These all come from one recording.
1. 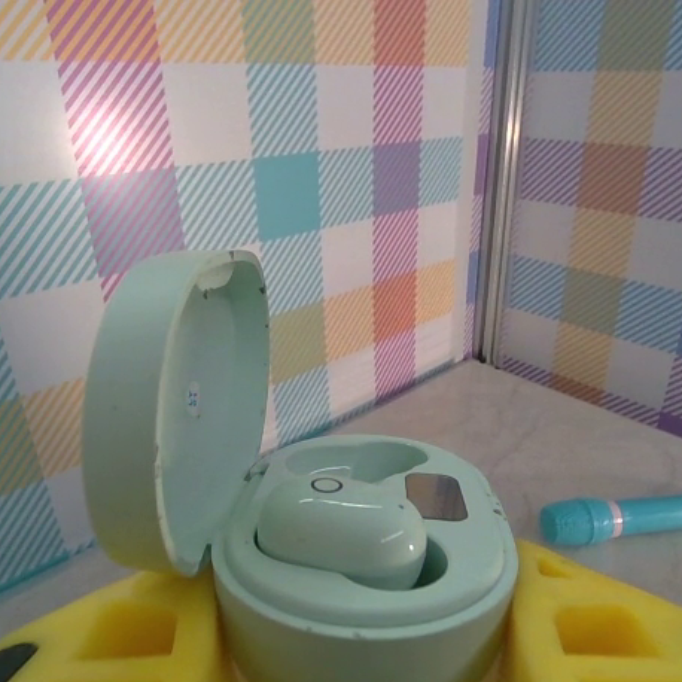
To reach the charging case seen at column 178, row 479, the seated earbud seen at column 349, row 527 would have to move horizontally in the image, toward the left.
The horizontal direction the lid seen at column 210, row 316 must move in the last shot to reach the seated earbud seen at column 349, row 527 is right.
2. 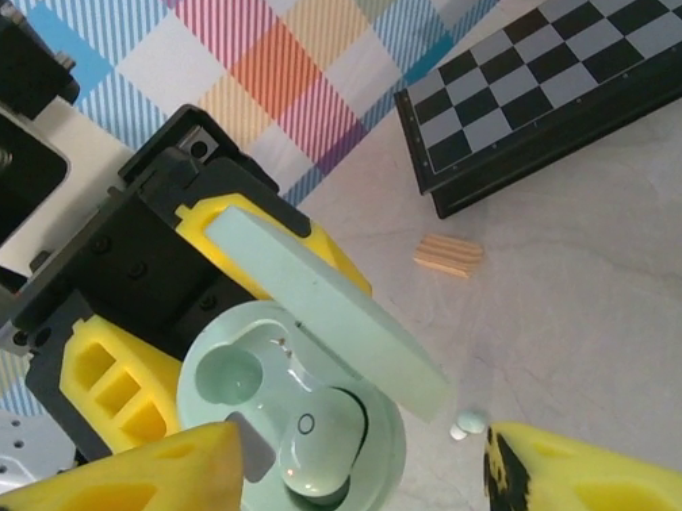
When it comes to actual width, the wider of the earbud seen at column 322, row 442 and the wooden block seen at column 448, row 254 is the wooden block.
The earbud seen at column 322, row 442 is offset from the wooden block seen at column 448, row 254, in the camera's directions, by 9.2 centimetres to the left, 3.3 centimetres down and 37.6 centimetres back.
